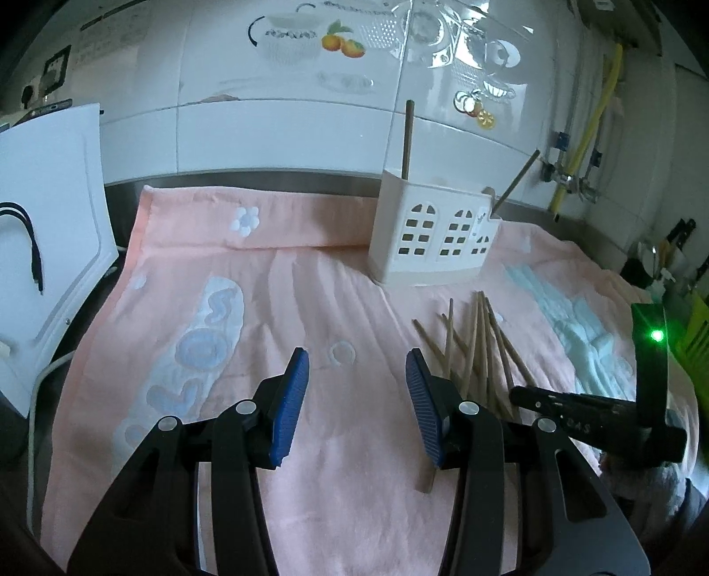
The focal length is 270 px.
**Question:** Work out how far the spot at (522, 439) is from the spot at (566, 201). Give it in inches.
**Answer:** 28.7 in

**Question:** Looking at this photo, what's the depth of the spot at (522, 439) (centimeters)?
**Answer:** Approximately 6.1 cm.

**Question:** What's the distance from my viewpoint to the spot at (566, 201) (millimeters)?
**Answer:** The camera is 527 mm from the spot at (566, 201).

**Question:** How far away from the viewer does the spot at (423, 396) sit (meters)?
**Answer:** It's 0.089 m away.

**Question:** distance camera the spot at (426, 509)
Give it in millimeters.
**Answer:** The spot at (426, 509) sits about 141 mm away.

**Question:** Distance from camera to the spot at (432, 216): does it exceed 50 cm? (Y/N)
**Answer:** N.

